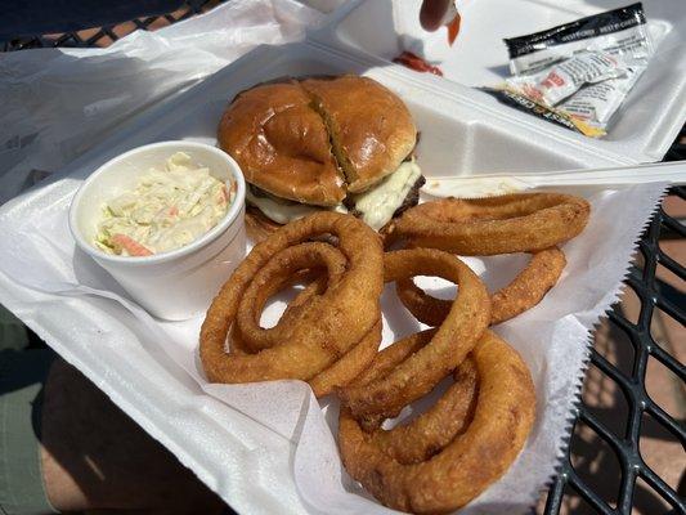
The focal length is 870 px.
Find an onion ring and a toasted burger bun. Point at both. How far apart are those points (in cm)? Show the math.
Onion ring: pixel (493, 224), depth: about 41.9 cm
Toasted burger bun: pixel (282, 144), depth: about 46.5 cm
Offset across the image: about 11.4 cm
Depth offset = 46.5 - 41.9 = 4.6 cm
Distance = sqrt(offset across the image^2 + depth offset^2) = sqrt(11.4^2 + 4.6^2) = 12.3 cm
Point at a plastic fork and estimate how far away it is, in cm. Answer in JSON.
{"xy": [554, 179], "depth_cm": 45.2}
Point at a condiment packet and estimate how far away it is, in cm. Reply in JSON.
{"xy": [569, 76], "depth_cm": 53.0}
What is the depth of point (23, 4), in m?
0.346
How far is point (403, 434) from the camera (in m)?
0.358
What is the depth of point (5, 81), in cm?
50.7
